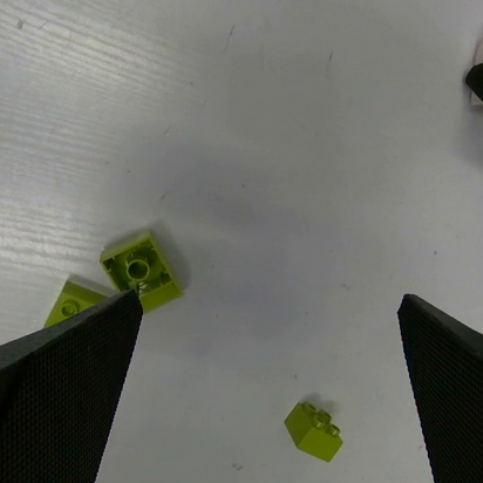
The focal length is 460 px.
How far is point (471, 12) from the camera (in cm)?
30.9
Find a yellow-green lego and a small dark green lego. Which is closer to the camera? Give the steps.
Yellow-green lego: pixel (312, 429), depth ≈ 32.2 cm
Small dark green lego: pixel (74, 299), depth ≈ 26.3 cm
Comparison: 26.3 < 32.2
Closer: small dark green lego
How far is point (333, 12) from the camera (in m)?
0.281
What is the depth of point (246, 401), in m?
0.335
